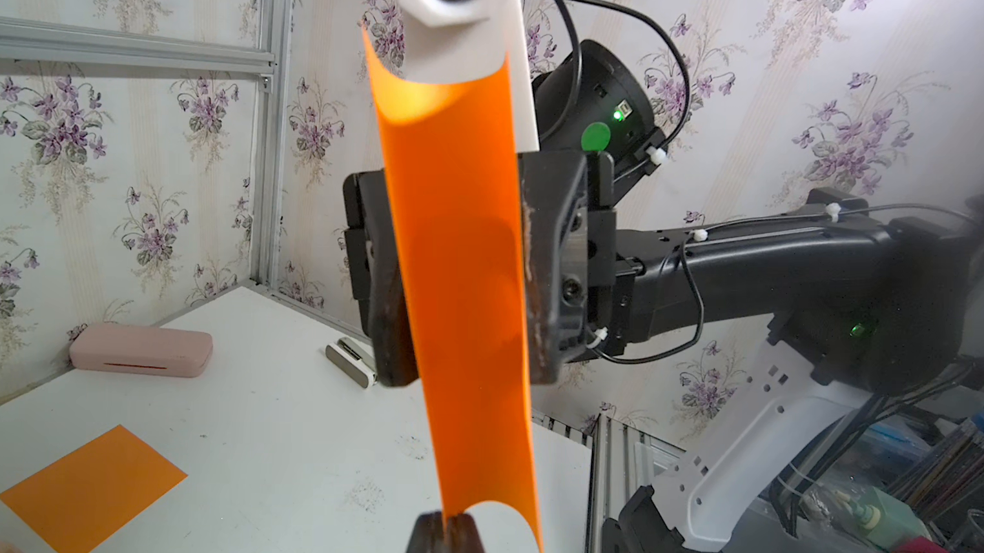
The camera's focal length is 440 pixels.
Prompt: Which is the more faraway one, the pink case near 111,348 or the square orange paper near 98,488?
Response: The pink case

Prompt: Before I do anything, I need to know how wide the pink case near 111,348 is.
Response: Around 6.8 centimeters

